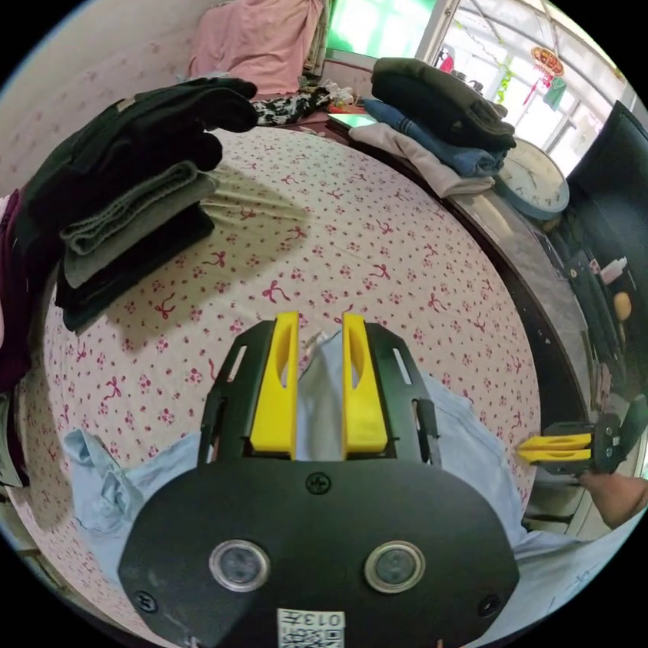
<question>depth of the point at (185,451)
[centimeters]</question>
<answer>Around 17.7 centimeters.</answer>
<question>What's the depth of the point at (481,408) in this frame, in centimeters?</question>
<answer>That's 24.8 centimeters.</answer>
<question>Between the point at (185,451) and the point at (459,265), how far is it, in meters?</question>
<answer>Straight line: 0.482 meters.</answer>
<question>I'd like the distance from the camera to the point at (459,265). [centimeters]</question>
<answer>That's 33.6 centimeters.</answer>
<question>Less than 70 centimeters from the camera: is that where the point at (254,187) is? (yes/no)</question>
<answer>Yes</answer>
